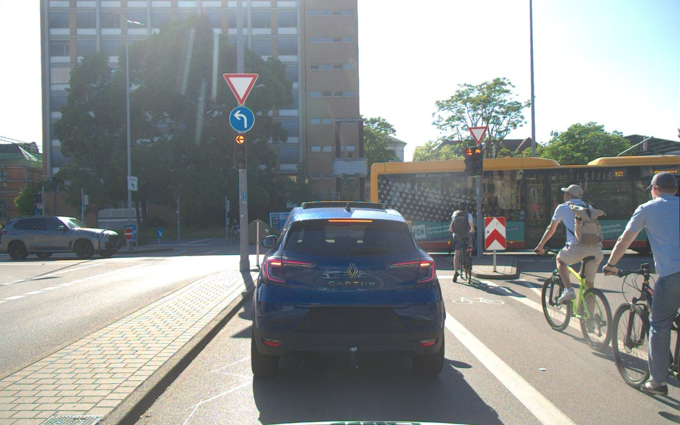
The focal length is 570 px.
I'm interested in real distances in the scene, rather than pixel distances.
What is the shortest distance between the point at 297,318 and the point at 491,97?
65491 mm

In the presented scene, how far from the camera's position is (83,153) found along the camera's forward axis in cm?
5185

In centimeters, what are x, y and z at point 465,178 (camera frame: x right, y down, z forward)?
(439, -106, 2093)

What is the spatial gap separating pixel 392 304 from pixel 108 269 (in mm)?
14663

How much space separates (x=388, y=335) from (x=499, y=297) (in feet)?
19.8

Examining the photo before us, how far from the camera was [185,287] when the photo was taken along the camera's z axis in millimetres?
10685

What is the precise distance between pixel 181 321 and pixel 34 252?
65.7ft

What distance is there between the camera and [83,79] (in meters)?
50.2

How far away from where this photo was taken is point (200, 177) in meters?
50.9

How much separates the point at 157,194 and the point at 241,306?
44.1 metres

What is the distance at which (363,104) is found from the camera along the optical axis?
7910 centimetres

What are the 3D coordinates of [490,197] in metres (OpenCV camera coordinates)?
(4.81, -0.37, 18.98)

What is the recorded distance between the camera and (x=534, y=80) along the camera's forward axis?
2580 cm

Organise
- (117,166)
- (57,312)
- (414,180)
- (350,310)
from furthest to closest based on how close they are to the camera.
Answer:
(117,166) > (414,180) > (57,312) > (350,310)

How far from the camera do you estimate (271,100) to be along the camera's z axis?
54.3 metres

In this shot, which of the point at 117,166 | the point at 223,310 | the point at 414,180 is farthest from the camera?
the point at 117,166

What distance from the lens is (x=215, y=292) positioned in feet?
32.8

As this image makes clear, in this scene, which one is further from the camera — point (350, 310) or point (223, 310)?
point (223, 310)

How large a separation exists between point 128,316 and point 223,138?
45450mm

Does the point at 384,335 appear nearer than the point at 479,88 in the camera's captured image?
Yes

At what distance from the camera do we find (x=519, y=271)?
1392cm

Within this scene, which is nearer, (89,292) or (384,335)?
(384,335)

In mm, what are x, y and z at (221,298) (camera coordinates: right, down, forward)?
(-2000, 1376, 9254)
